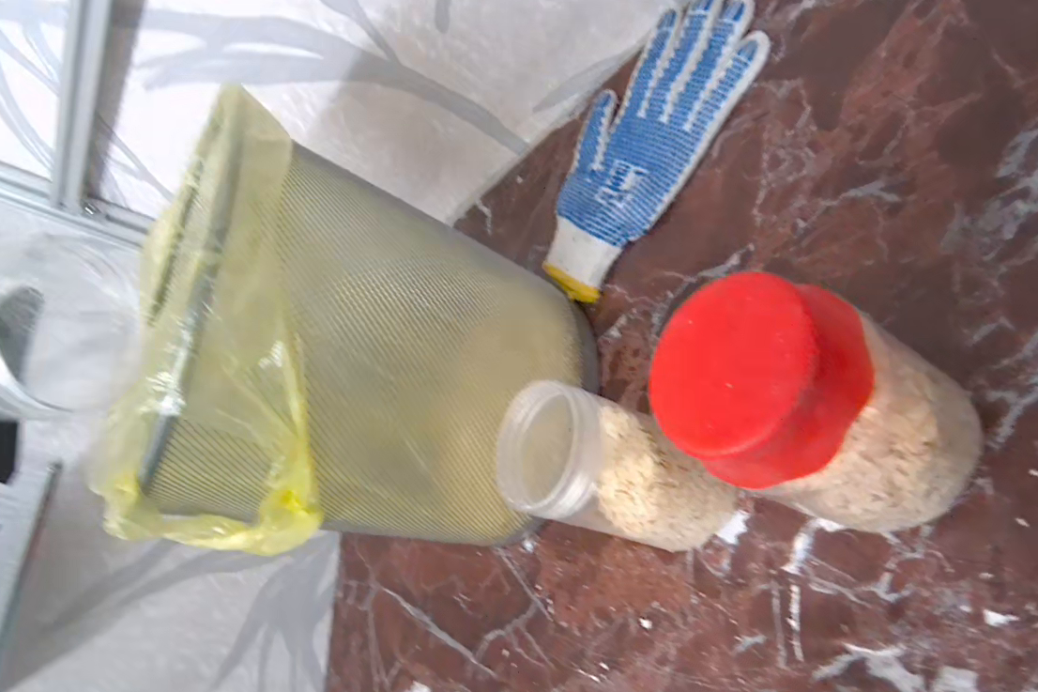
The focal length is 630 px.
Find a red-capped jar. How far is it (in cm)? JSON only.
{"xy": [811, 411], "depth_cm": 20.4}
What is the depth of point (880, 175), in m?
0.33
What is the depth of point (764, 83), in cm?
40.0
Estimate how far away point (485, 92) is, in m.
0.61
